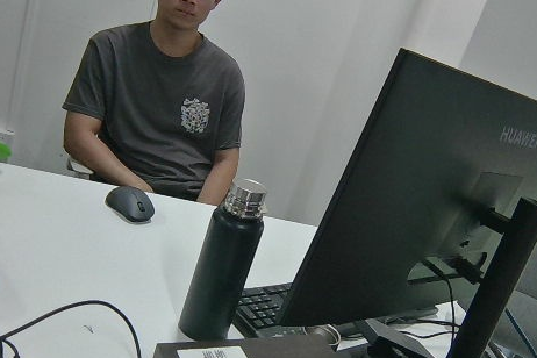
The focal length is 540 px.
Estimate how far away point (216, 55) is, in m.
1.56
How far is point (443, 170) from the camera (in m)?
0.60
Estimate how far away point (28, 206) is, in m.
0.91
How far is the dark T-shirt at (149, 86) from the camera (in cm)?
144.2
